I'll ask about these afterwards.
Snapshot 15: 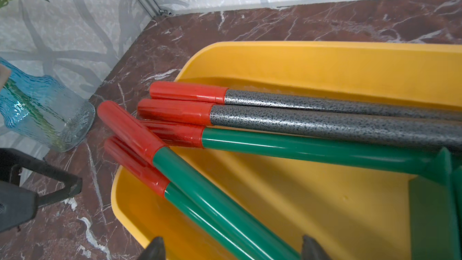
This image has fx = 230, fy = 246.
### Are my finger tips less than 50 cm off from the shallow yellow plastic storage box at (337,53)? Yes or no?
yes

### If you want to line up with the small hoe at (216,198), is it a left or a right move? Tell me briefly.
The small hoe at (216,198)? left.

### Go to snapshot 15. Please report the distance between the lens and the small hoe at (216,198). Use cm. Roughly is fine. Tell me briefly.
20 cm or so.

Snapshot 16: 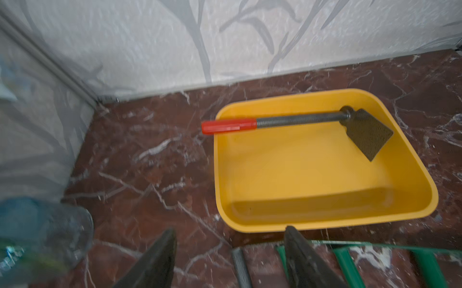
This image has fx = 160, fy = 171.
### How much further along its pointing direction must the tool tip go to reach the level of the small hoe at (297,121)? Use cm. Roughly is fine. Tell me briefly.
Close to 27 cm.

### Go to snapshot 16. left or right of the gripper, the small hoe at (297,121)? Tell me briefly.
Looks like right.

